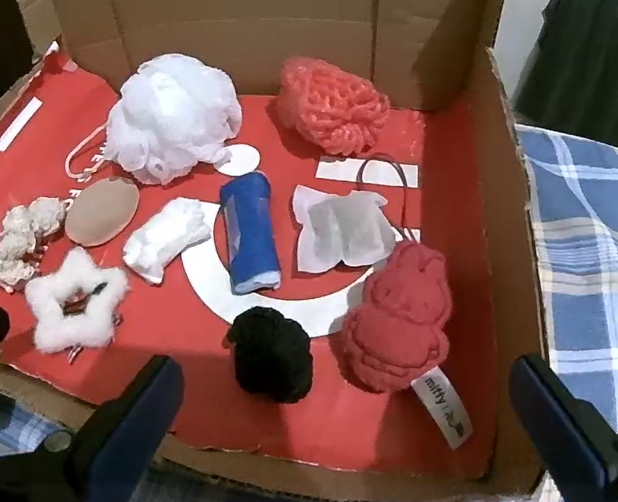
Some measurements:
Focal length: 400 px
> What is the depth value of the spot at column 566, row 236?
A) 592 millimeters
B) 349 millimeters
C) 206 millimeters
D) 1002 millimeters
C
> What is the depth value of the spot at column 434, row 23?
A) 105 millimeters
B) 472 millimeters
C) 223 millimeters
C
> What is the depth value of the spot at column 26, row 263?
A) 97 millimeters
B) 204 millimeters
B
